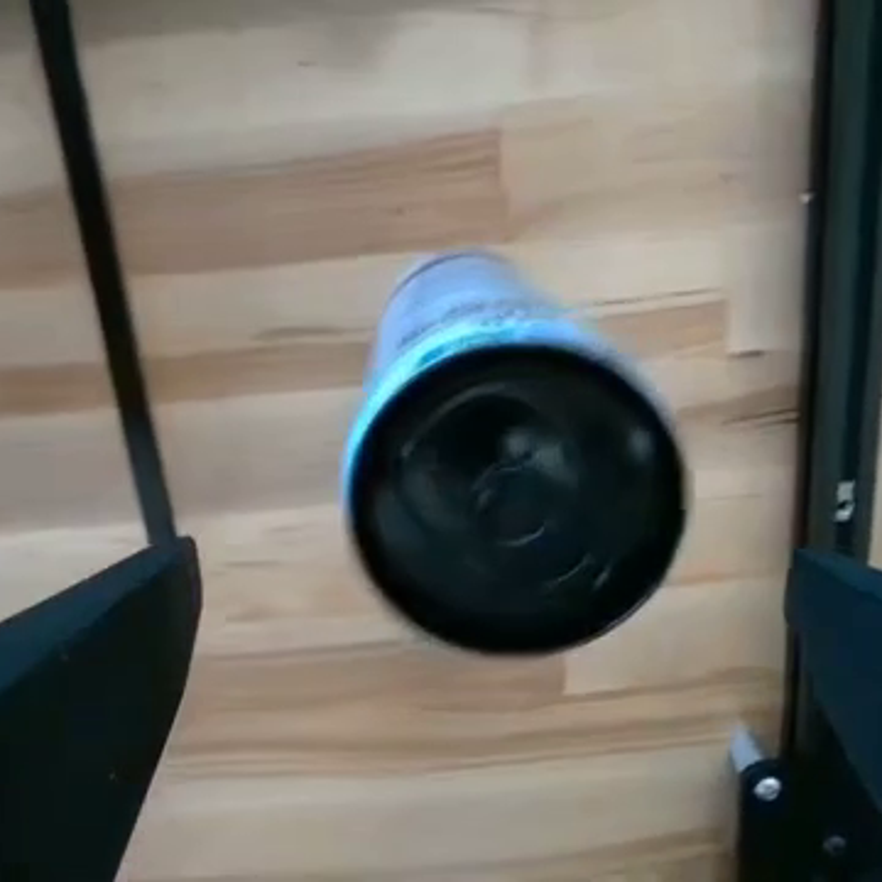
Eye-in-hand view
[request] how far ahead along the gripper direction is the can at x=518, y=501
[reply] About 0.8 in.
